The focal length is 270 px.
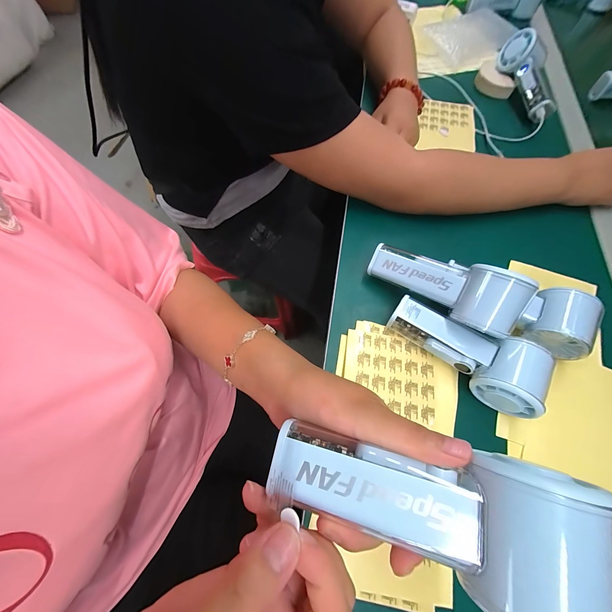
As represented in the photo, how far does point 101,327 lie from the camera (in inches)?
7.39

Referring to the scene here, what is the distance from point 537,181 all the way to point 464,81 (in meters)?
0.311

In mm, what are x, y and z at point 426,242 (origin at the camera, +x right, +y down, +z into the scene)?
(165, -87, 366)

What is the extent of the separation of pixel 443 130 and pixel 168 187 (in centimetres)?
47.8

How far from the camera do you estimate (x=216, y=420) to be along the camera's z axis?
1.264 feet

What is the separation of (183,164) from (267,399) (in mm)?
418

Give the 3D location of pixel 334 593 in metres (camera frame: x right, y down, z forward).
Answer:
(0.012, 0.122, 0.114)

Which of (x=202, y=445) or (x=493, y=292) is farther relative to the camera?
(x=202, y=445)

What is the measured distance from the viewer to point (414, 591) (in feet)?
0.702

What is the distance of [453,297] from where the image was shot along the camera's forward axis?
0.890ft

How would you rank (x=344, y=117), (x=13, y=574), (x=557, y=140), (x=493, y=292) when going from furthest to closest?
(x=557, y=140), (x=344, y=117), (x=493, y=292), (x=13, y=574)

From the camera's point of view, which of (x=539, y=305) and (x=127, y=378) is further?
(x=539, y=305)

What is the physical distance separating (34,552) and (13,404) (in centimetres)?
7.9

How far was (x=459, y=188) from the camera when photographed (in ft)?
1.101

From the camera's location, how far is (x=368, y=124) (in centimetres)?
29.9

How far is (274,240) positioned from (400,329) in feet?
1.070

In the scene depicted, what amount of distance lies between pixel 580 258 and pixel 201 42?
1.708 feet

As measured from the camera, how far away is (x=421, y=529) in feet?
0.405

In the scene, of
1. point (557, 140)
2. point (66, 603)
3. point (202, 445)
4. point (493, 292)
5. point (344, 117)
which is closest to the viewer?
point (66, 603)

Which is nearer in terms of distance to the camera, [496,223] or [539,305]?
[539,305]

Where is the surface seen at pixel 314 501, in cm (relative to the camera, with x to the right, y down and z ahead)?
(0.4, 10.0, 13.6)

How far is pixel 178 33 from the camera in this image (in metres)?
0.300

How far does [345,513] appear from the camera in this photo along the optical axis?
0.134 metres
